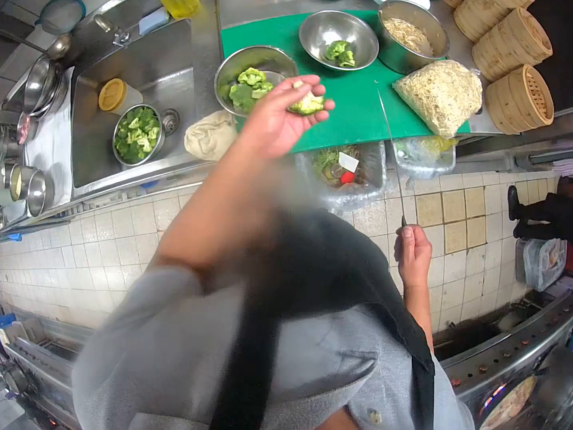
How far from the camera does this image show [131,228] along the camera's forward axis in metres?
1.48

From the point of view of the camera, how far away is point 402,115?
48.7 centimetres

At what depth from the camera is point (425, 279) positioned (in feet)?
1.34

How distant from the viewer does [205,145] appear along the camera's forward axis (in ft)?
1.67

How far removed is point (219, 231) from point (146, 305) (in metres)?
0.15

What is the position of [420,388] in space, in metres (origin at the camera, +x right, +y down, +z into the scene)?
(0.122, 0.151, 0.153)

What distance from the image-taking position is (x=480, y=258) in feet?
4.31

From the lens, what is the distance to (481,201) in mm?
1281

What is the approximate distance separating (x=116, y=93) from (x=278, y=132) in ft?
2.66

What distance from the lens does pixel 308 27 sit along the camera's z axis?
1.410ft

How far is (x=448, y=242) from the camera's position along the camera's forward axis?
1.31m

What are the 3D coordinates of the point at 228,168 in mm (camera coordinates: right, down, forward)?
(-81, -66, 335)

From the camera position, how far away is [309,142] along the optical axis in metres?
0.51

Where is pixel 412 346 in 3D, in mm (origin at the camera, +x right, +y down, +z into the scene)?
(131, 131, 200)

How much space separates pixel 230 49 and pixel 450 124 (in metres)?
0.56

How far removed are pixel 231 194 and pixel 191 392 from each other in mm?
257

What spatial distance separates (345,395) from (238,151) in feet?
1.02

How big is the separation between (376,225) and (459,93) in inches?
39.51
